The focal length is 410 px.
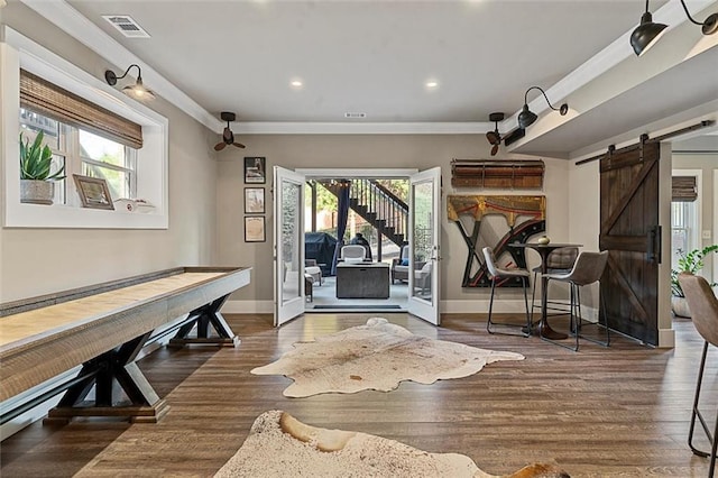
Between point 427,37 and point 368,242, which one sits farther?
point 368,242

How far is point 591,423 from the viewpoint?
2.51m

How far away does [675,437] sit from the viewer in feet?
7.72

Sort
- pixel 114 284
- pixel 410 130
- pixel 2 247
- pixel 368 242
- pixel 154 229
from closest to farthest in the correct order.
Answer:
pixel 2 247, pixel 114 284, pixel 154 229, pixel 410 130, pixel 368 242

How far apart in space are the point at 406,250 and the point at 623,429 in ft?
22.7

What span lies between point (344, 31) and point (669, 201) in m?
3.61

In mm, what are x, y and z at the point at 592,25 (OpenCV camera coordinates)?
(1728, -1579, 2994)

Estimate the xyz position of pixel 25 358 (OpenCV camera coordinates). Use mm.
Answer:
(-1256, 450, 1525)

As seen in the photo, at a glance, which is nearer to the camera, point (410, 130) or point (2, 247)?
point (2, 247)

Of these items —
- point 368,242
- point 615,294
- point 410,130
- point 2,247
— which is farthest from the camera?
point 368,242

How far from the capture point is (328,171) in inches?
231

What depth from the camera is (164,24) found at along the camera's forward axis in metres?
3.03

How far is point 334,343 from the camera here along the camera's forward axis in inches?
165

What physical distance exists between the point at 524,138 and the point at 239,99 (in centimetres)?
362

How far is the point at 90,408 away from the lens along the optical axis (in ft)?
8.48

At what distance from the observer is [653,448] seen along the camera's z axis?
2.23 metres

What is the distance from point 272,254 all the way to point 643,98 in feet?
15.3

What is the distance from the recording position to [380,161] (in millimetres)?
5902

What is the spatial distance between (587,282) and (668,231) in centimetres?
93

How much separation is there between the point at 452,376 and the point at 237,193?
4.03 metres

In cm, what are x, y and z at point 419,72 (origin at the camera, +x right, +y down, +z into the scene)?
(58, -160, 390)

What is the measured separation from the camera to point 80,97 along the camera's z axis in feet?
10.5

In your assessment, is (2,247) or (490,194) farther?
(490,194)
